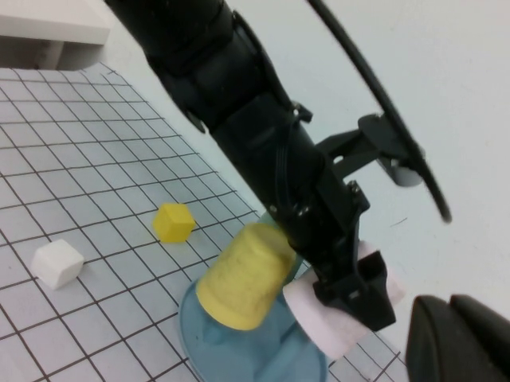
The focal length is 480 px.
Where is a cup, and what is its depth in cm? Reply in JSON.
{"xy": [323, 322], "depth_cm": 35.8}
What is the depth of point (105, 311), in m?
0.43
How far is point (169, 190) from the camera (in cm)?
61.3
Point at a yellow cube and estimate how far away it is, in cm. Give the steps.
Location: (174, 222)
Endpoints: (153, 222), (195, 222)
Size in the image = 195 - 153 = 42 px
Physical size ≈ 4.8 cm
Depth = focal length · physical size / size in the image = 480 · 4.8 / 42 = 54.9 cm
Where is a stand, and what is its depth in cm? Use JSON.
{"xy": [205, 338], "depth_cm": 44.7}
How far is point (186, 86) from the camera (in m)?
0.28
